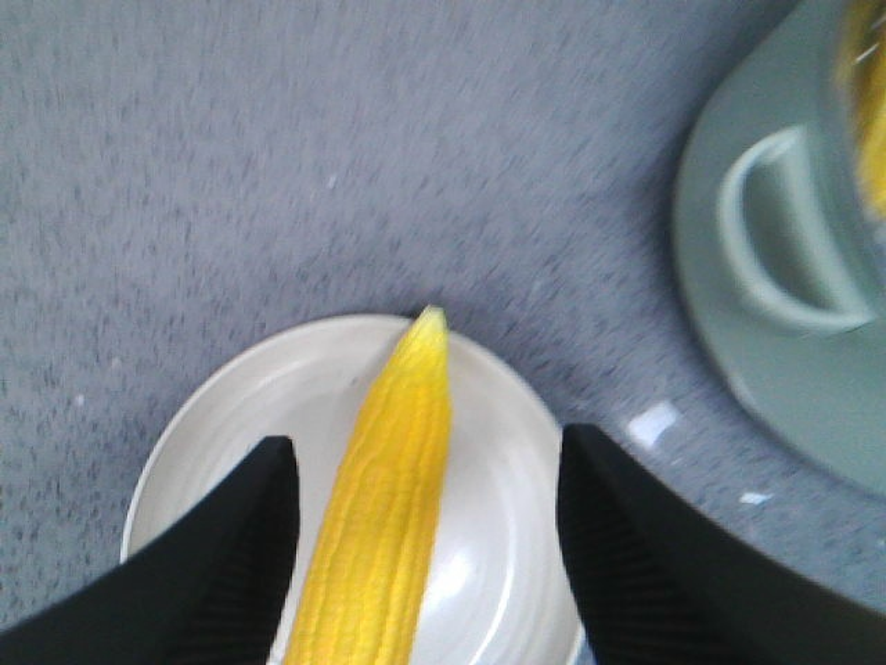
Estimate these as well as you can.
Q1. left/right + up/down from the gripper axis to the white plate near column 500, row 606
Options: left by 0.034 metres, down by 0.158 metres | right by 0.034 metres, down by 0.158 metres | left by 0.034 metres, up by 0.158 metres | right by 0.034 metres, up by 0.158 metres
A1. right by 0.034 metres, down by 0.158 metres

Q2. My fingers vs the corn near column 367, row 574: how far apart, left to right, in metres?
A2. left by 0.020 metres

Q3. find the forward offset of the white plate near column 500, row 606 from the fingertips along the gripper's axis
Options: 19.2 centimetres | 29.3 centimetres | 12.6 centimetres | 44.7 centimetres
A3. 12.6 centimetres

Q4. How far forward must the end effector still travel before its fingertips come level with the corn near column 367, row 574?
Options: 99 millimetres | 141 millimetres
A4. 99 millimetres

